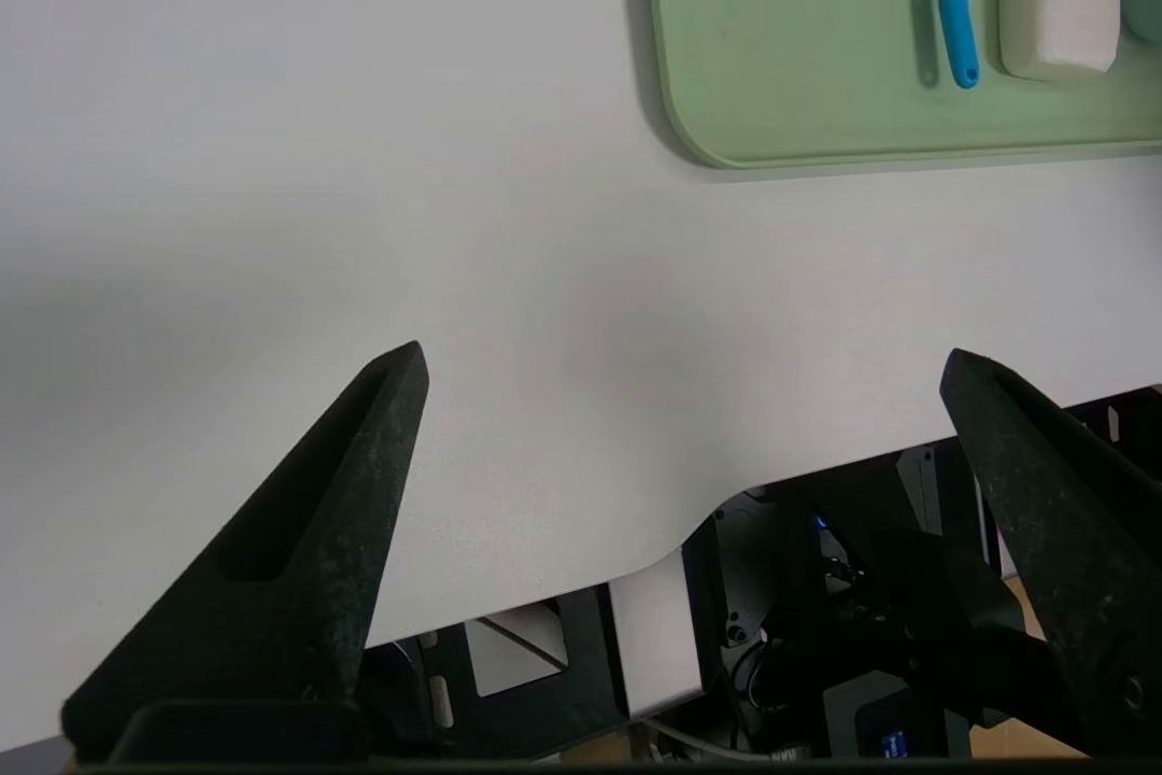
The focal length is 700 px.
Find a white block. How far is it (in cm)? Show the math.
Position in the image: (1058, 33)
Edges: (1001, 40), (1117, 40)
Size in pixels = 1117 - 1001 = 116 px
Physical size ≈ 6.0 cm
Distance = focal length × physical size / size in pixels = 700 × 6.0 / 116 = 36.2 cm
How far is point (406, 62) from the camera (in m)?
0.254
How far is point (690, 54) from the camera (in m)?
0.294
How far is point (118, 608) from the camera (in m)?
0.231
